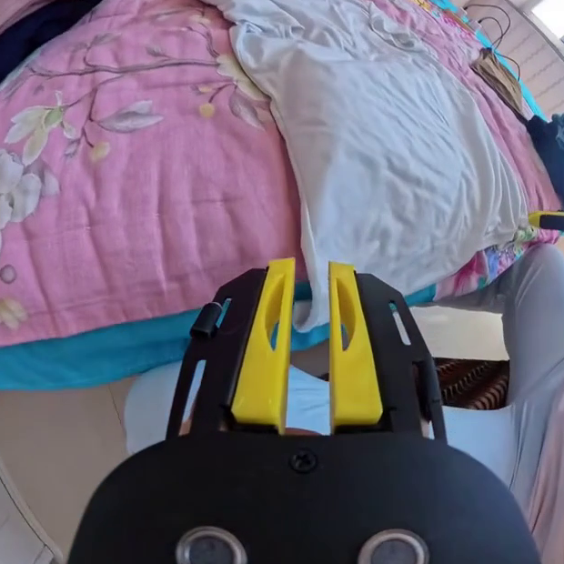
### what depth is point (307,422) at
20.9 cm

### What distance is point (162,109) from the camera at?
21.5 cm

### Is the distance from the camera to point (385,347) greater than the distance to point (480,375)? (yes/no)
No

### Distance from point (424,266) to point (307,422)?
24.0 cm

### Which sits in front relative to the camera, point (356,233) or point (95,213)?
Point (95,213)

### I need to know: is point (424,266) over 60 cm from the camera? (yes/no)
No

